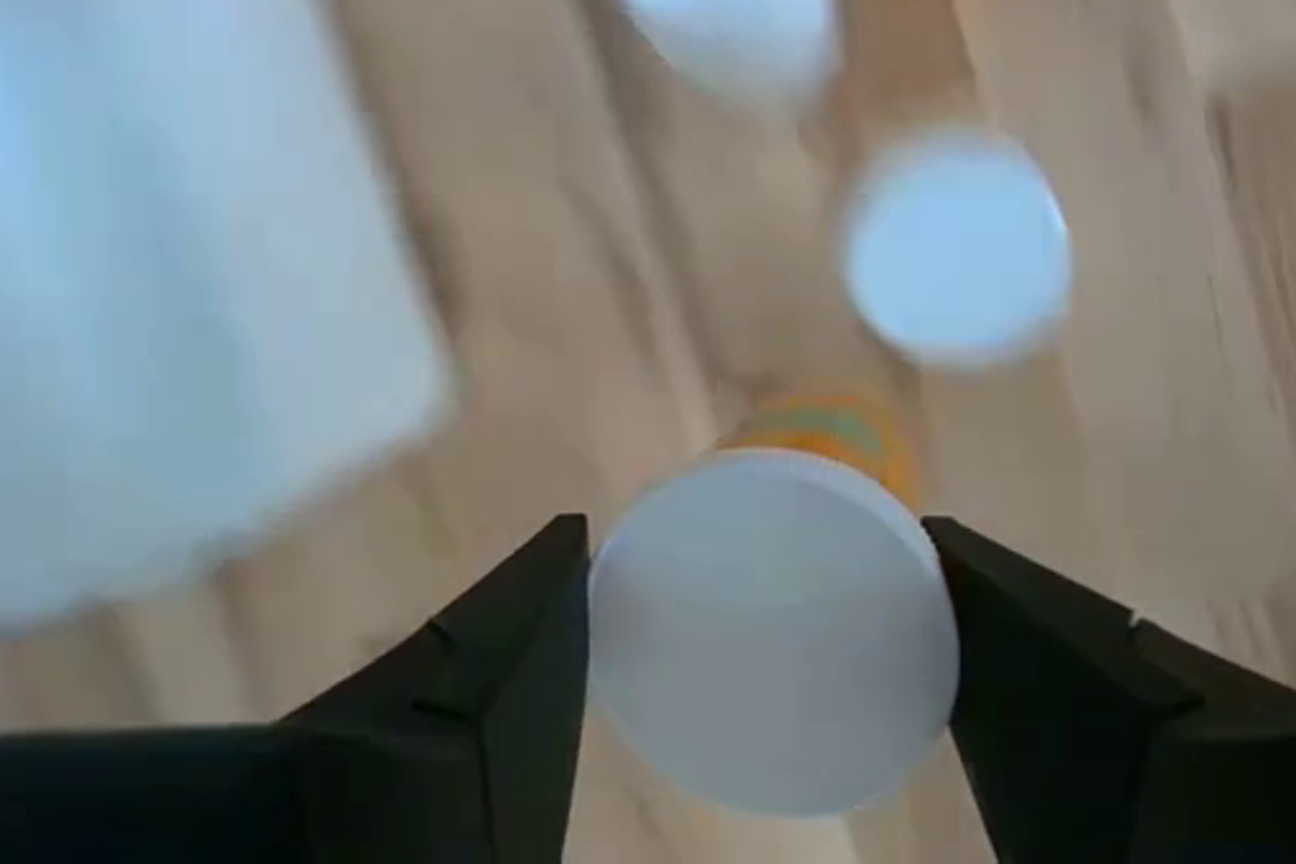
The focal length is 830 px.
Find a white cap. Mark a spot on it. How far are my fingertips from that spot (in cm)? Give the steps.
Where the fingertips would meet: at (769, 549), depth ≈ 10.9 cm
White cap: at (956, 242), depth ≈ 14.8 cm
Ahead = object depth - fingertip depth = 14.8 - 10.9 = 3.9 cm
Right of the fingertips ≈ 3.8 cm
Down from the fingertips ≈ -4.8 cm
Distance = √(ahead² + right² + down²) = √(3.9² + 3.8² + (-4.8)²) = 7.3 cm
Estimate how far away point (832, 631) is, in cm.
9.7
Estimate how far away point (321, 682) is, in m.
0.276
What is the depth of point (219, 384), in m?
0.267
